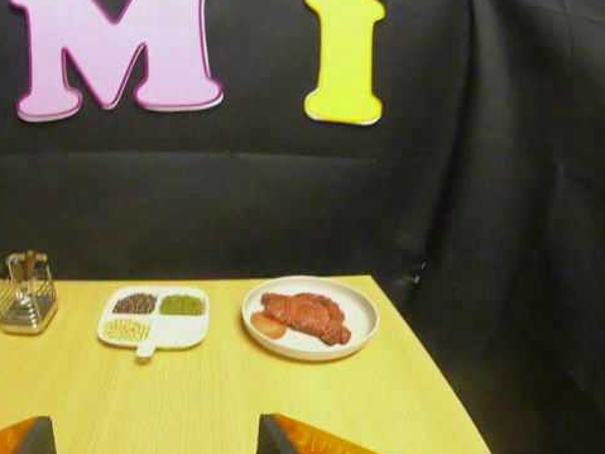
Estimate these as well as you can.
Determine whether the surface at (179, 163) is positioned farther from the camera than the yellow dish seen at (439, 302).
This image doesn't seem to have a yellow dish in it.
Find the white compartment dish. Give the pixel, then the depth in cm.
(155, 315), 55.4 cm
please estimate depth for the surface at (355, 227)
Answer in cm. Answer in a sentence.
It's 84.6 cm away.
Is a wooden table visible?
Yes.
